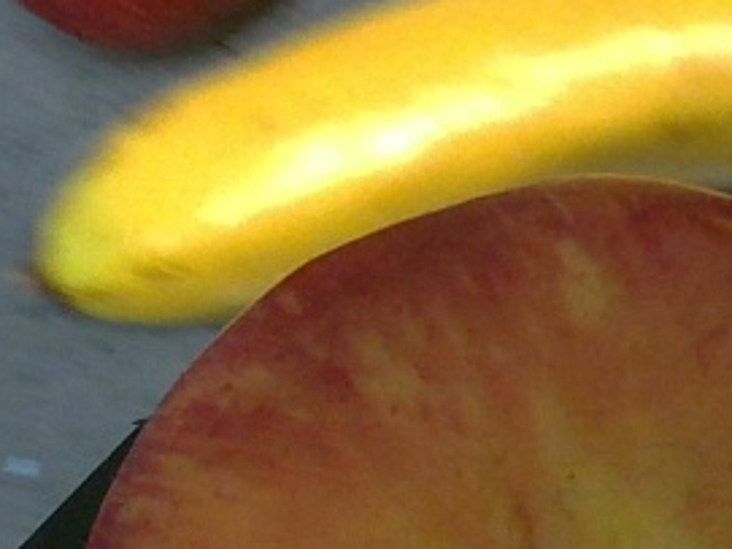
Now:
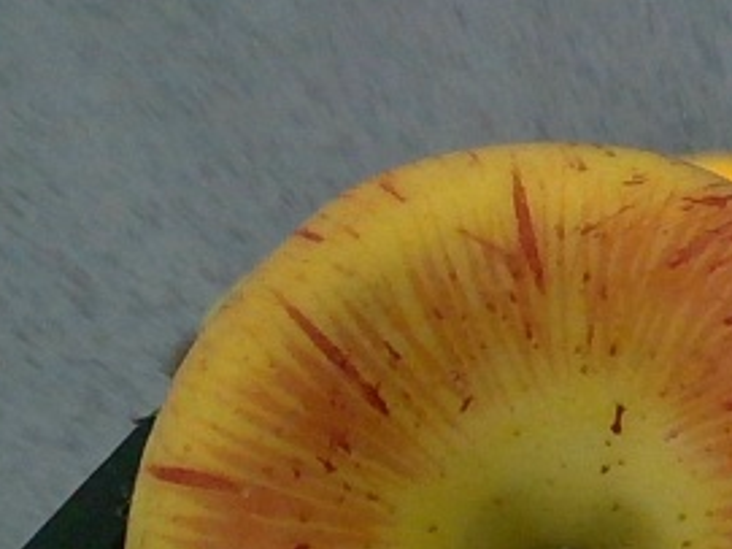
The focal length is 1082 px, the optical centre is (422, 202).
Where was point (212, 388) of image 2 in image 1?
moved
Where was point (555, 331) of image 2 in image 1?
moved
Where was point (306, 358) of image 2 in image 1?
moved
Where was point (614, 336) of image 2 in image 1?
moved
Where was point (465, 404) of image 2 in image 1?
moved
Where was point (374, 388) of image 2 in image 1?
moved
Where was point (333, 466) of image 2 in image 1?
moved
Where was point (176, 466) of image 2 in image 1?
on the gripper
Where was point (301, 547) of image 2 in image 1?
moved
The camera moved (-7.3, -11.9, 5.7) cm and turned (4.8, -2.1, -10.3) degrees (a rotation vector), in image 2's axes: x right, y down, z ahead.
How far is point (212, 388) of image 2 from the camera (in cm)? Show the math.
In image 1: it moved, so can't triangulate
Depth ≈ 7.0 cm
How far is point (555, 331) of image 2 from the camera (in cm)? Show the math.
In image 1: it moved, so can't triangulate
Depth ≈ 7.0 cm
